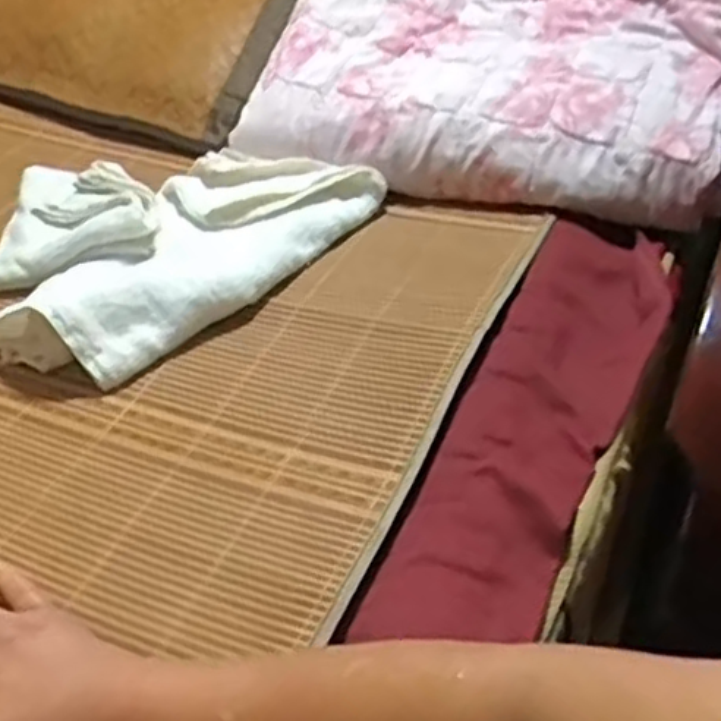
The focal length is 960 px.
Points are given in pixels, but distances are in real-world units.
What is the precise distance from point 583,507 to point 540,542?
4.5 cm

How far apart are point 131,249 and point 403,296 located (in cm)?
23.8

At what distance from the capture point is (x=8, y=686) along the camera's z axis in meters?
0.486

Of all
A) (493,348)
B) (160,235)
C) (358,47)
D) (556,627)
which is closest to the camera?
(556,627)

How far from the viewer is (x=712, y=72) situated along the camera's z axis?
0.867 metres

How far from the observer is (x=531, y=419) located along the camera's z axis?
0.663 meters

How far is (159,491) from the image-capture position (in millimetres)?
638

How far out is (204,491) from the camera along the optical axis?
0.635 m

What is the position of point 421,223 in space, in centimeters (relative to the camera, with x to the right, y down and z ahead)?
(5.4, -12.2, 84.9)

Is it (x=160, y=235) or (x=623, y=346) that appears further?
(x=160, y=235)

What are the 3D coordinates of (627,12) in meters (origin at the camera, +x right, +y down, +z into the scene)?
(0.260, -0.338, 0.922)

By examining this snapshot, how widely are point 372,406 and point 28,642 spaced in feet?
0.894

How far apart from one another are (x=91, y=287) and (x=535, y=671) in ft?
1.746

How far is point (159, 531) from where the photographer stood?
61.4cm

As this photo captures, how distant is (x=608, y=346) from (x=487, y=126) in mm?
242

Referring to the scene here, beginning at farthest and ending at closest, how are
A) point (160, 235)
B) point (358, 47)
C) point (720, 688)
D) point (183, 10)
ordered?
point (183, 10), point (358, 47), point (160, 235), point (720, 688)

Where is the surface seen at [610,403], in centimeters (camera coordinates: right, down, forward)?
(17.4, 3.0, 67.6)

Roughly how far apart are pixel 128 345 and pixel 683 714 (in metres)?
0.495

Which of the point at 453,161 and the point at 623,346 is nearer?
the point at 623,346

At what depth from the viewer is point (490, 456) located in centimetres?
63.6

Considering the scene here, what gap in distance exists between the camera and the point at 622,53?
2.920 ft

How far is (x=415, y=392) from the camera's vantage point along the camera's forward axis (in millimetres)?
675
